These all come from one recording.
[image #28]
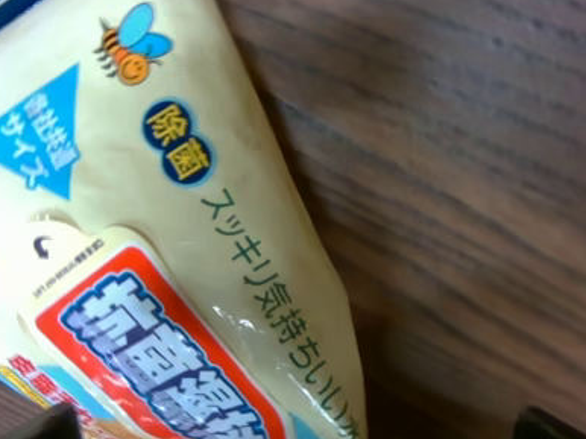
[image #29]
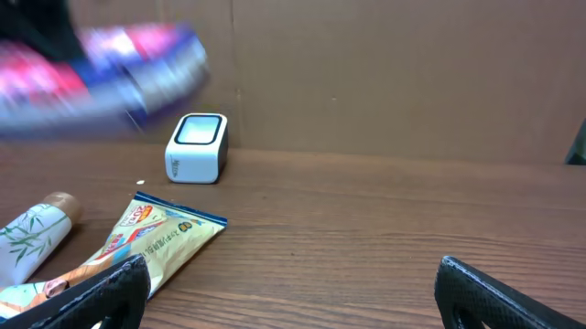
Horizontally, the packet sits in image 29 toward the left.
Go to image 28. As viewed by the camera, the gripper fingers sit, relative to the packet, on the right.
